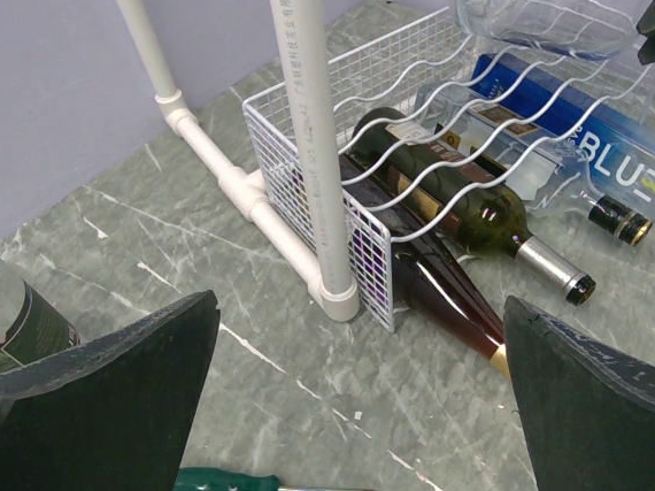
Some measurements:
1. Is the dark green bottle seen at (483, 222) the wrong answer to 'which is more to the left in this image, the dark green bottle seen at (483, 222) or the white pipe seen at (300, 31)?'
yes
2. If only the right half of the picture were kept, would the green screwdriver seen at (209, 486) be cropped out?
yes
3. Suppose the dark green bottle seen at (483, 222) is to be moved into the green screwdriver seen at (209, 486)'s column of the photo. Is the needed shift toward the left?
yes
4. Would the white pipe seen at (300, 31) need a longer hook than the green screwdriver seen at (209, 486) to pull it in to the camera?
no
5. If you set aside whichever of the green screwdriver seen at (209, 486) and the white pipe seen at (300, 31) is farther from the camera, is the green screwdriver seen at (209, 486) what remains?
no
